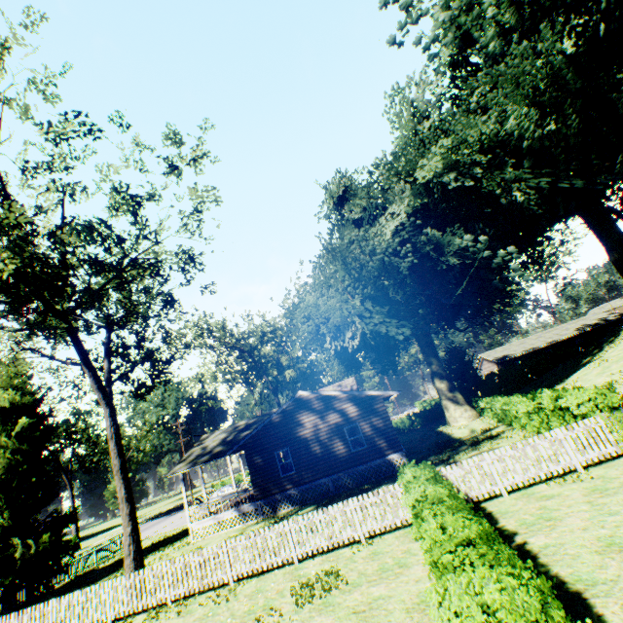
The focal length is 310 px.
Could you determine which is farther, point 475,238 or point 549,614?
point 475,238

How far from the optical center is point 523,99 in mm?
17891

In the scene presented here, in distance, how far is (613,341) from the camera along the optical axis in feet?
77.6

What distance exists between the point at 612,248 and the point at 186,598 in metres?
35.5

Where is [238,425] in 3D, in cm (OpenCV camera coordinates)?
(-626, 975, 2655)

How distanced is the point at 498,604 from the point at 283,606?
25.6ft

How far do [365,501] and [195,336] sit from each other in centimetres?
3965

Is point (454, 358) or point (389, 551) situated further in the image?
point (454, 358)

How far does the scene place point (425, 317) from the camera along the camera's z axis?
24109mm

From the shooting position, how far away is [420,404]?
60.3 metres

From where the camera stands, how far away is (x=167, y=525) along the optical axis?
33.9 metres

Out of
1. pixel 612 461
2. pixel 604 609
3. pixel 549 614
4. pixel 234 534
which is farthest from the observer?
pixel 234 534

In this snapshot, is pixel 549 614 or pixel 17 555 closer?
pixel 549 614

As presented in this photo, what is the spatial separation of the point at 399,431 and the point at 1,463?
39388mm

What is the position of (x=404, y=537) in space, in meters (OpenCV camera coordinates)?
(2.99, 7.28, 10.02)

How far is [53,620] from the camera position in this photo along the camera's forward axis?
39.4 ft

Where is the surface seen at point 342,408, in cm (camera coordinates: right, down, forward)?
(208, 658, 2117)

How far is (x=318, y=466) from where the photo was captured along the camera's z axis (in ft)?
66.9

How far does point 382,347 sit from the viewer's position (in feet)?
104

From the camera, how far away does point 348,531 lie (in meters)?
10.9

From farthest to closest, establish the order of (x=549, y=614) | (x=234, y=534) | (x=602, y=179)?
1. (x=602, y=179)
2. (x=234, y=534)
3. (x=549, y=614)

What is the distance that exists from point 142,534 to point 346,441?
2782 centimetres

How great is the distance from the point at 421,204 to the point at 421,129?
806 cm
